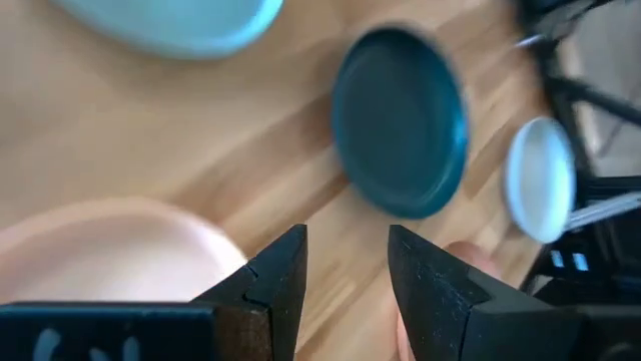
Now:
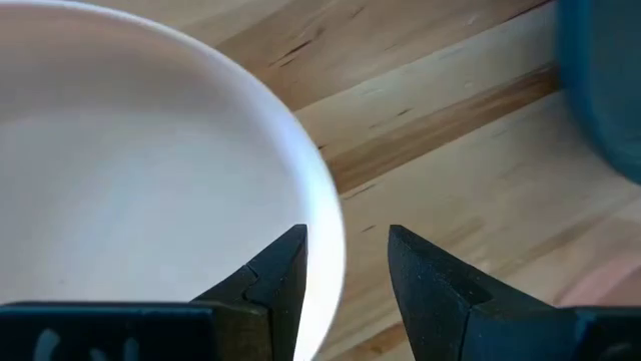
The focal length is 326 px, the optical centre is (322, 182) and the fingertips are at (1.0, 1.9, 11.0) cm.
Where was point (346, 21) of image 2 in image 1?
[236, 176]
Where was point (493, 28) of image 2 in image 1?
[309, 161]
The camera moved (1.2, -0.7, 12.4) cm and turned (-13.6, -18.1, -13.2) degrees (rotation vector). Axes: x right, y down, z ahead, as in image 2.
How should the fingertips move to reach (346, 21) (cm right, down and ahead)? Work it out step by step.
In image 1: (236, 176)
Lens distortion: small
With the camera's turn undone = (236, 176) rotated by (13.6, 18.1, 13.2) degrees = (352, 90)
Disparity in y = 90 - 21 = 69 px
Pixels from centre = 90 - 182 = -92 px
Depth = (focal length * move down - pixels from centre * move ahead) / disparity = (326 * (-0.7) - (-92) * 12.4) / 69 = (-228.2 - (-1140.8)) / 69 = 912.6 / 69 = 13.2 cm
Right of the camera = (x - centre x) * depth / focal length = (346 - 322) * 13.2 / 326 = 1.0 cm
Down from the camera = (y - centre y) * depth / focal length = (21 - 182) * 13.2 / 326 = -6.5 cm
From the fingertips = (right, down, depth) - fingertips = (1.0, -6.5, 13.2) - (1.0, 1.9, 11.0) = (0.0, -8.4, 2.2) cm
Would closing now pinch that exact spot? no
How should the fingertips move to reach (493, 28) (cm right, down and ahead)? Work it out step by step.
In image 1: (309, 161)
Lens distortion: small
With the camera's turn undone = (309, 161) rotated by (13.6, 18.1, 13.2) degrees = (431, 88)
Disparity in x = 431 - 493 = -62 px
Pixels from centre = 431 - 322 = 109 px
Depth = (focal length * move right - pixels from centre * move ahead) / disparity = (326 * 1.2 - 109 * 12.4) / (-62) = (391.2 - 1351.6) / (-62) = -960.4 / (-62) = 15.5 cm
Right of the camera = (x - centre x) * depth / focal length = (493 - 322) * 15.5 / 326 = 8.1 cm
Down from the camera = (y - centre y) * depth / focal length = (28 - 182) * 15.5 / 326 = -7.3 cm
From the fingertips = (right, down, depth) - fingertips = (8.1, -7.3, 15.5) - (1.0, 1.9, 11.0) = (7.1, -9.2, 4.5) cm
Would closing now pinch that exact spot? no
